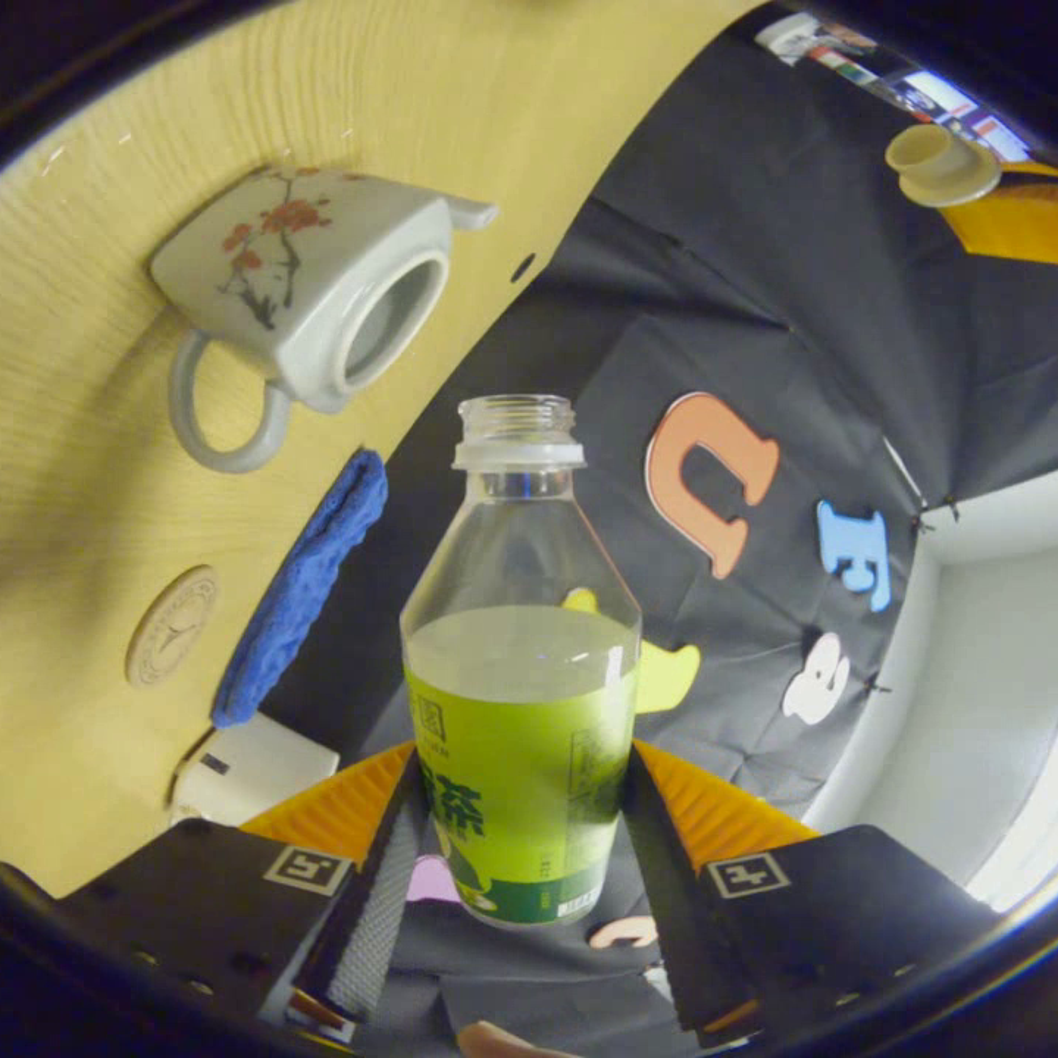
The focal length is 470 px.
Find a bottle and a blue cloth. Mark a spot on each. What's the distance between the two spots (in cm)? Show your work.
Bottle: pixel (520, 648), depth ≈ 10.3 cm
Blue cloth: pixel (357, 497), depth ≈ 42.7 cm
Offset in the image plane ≈ 18.3 cm
Depth offset = 42.7 - 10.3 = 32.4 cm
Straight-line distance = √(offset in the image plane² + depth offset²) = √(18.3² + 32.4²) = 37.2 cm
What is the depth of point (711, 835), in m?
0.083
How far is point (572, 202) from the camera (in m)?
0.478
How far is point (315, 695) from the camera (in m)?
0.583
